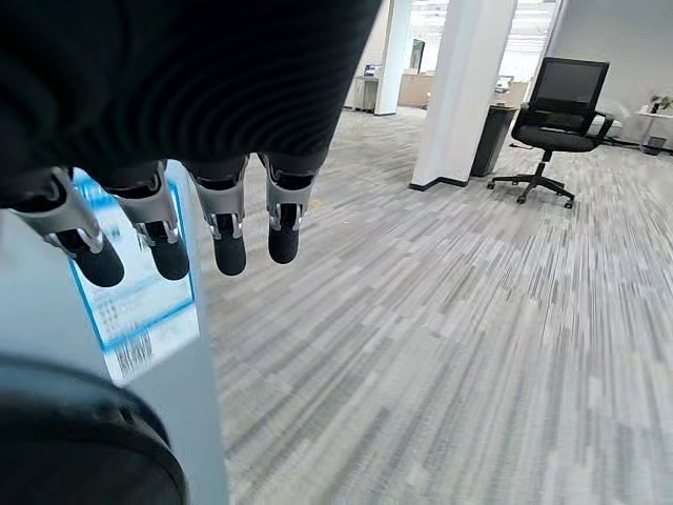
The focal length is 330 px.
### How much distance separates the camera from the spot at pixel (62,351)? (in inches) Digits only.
7.9

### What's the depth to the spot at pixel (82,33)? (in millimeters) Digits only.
36

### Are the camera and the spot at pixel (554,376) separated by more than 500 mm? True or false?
True.

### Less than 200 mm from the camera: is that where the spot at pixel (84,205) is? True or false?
True.

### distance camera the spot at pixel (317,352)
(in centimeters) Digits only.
96.1

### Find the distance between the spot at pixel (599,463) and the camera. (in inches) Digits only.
30.6

